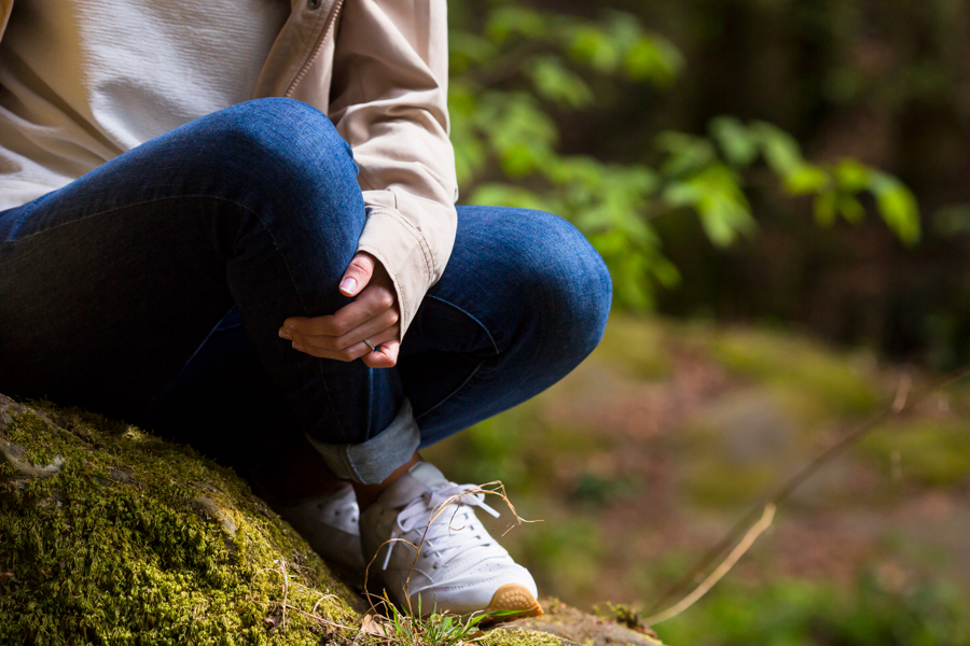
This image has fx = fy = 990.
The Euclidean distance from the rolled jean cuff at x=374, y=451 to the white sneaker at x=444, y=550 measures 11.1 centimetres.
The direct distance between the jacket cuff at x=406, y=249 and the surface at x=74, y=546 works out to 34.8 centimetres.
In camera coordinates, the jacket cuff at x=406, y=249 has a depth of 81.3 centimetres.
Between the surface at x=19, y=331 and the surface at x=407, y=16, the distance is 44.9 centimetres.
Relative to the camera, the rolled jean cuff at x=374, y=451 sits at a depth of 90.0 centimetres.
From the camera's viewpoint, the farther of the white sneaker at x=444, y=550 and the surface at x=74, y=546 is the white sneaker at x=444, y=550.
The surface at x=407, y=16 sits 93.7 centimetres from the camera.
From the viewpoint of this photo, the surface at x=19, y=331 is 82.0 centimetres away.
